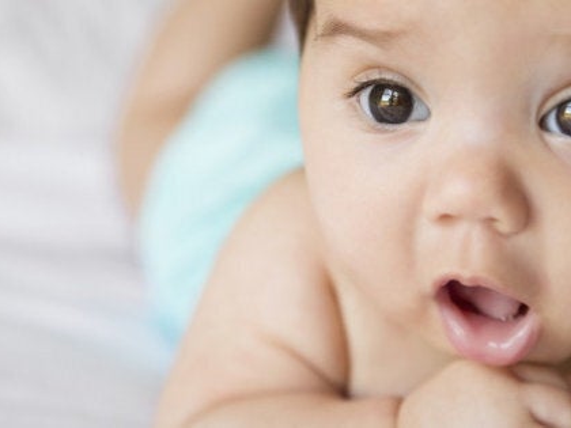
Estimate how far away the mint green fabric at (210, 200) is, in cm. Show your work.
Opposite edges: (297, 57), (144, 279)
Physical size ~ 8.8 cm
Apparent size = sqrt((297 - 144)**2 + (279 - 57)**2) = 270 px
Focal length ~ 2040 px
Depth = focal length * physical size / apparent size = 2040 * 8.8 / 270 = 66.5 cm
